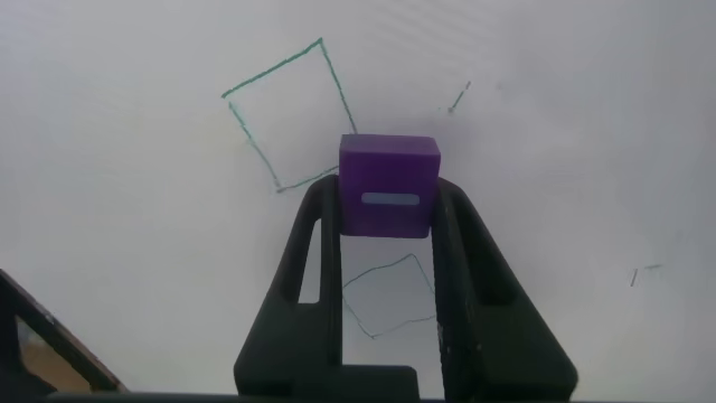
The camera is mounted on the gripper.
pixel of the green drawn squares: <285, 112>
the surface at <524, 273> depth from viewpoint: 199 mm
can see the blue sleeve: 0
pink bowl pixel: not in the image
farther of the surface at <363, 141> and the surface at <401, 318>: the surface at <401, 318>
